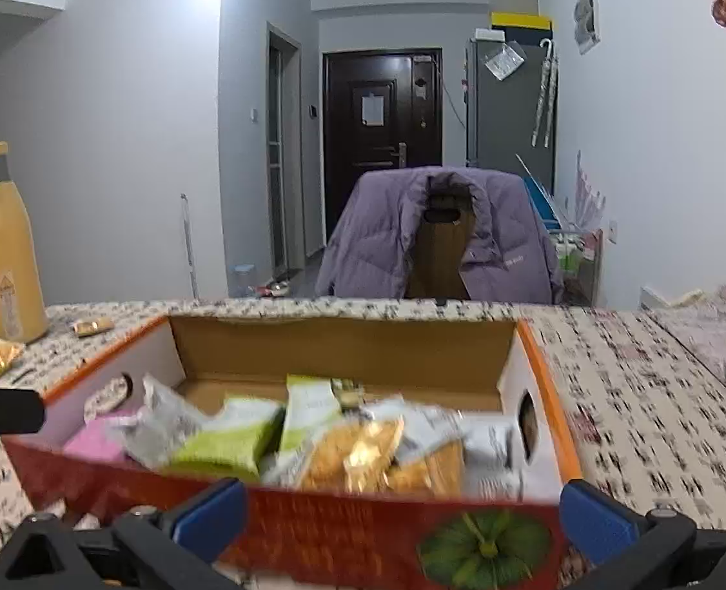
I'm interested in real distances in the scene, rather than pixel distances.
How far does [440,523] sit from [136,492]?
0.486 ft

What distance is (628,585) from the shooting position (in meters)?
0.054

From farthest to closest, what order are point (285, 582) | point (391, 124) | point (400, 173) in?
point (391, 124) → point (400, 173) → point (285, 582)

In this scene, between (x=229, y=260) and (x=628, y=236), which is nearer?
(x=628, y=236)

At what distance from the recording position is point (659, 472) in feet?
0.891

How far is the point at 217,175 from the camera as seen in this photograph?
2700mm

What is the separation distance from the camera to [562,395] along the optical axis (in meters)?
0.393

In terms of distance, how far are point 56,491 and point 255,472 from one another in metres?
0.129

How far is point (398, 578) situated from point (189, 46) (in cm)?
304.0

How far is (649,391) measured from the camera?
38.7 cm

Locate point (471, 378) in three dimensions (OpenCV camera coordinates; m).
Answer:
(0.092, 0.070, 0.395)

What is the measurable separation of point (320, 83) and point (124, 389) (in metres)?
4.725

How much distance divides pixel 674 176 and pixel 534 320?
949mm

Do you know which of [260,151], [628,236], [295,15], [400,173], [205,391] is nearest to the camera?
[205,391]

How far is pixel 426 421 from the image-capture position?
0.252 metres

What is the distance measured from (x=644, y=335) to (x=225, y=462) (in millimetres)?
521

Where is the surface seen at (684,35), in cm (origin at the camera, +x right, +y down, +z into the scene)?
(85.2, -77.4, 97.3)

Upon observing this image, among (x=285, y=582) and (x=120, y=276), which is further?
(x=120, y=276)

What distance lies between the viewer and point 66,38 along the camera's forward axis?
2550 mm

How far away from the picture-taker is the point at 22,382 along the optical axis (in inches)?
18.25

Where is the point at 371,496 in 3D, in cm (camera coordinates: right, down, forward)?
(0.3, 7.9, 17.8)

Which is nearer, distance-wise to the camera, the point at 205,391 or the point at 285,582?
the point at 285,582

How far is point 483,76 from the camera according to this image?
2744 millimetres
